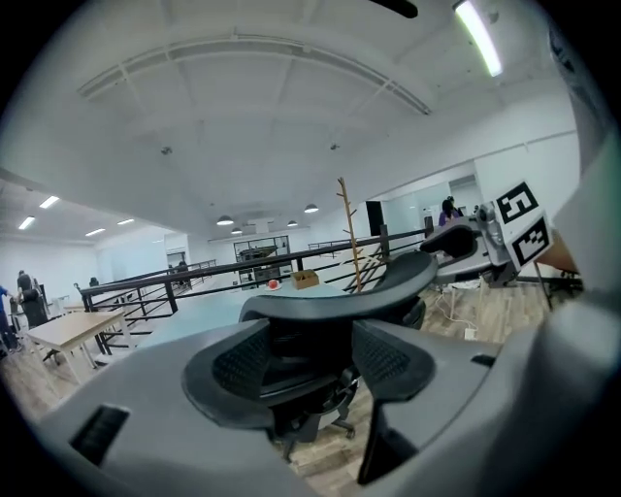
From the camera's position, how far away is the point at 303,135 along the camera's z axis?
2917mm

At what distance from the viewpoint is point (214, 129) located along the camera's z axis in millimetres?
2069

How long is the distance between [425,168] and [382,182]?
124.9 cm

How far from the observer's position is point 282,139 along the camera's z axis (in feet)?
9.526

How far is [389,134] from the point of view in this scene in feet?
10.055

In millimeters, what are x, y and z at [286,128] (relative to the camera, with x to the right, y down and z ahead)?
(-514, -2557, 2608)

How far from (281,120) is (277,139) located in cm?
53.0

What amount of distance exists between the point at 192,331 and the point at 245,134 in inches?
137.02

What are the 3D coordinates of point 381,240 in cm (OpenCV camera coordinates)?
(110.4, -11.5, 213.9)

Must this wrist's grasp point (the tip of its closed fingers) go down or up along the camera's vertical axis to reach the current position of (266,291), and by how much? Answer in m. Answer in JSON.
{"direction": "down", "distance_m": 0.322}

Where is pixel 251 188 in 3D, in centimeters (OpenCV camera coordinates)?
(-204.7, -205.0, 468.6)

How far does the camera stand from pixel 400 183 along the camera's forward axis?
3383mm

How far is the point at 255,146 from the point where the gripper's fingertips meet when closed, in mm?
3920

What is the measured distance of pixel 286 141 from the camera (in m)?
3.004

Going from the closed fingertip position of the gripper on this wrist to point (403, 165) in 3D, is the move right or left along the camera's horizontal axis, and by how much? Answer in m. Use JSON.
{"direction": "right", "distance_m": 2.389}

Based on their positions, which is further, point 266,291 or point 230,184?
point 230,184

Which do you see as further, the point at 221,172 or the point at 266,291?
the point at 221,172

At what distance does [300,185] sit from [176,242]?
5.127m

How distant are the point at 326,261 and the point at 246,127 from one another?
4577 mm

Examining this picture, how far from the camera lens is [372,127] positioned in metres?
2.855

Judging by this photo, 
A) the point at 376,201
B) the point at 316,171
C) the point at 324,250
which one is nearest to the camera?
the point at 324,250

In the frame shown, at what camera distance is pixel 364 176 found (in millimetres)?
4171

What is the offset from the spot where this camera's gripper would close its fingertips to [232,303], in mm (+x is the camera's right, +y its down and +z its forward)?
(-618, 382, 911)

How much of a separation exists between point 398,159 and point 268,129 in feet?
10.687

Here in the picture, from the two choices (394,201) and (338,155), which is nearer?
(338,155)

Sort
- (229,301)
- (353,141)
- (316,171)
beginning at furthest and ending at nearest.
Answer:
(316,171) → (353,141) → (229,301)

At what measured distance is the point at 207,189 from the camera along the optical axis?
388.7 cm
